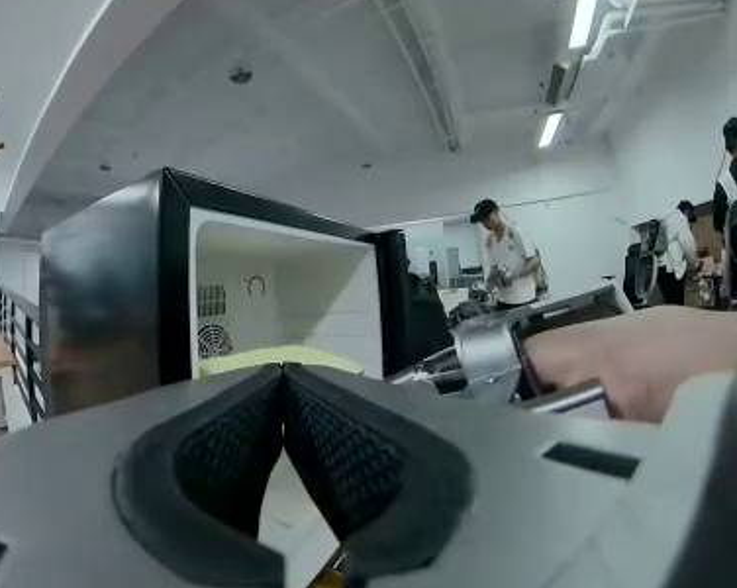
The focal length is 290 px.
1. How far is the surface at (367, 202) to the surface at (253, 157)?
2.15m
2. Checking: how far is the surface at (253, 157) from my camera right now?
4.04m
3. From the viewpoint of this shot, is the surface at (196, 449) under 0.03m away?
No
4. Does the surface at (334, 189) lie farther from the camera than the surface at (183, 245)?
Yes
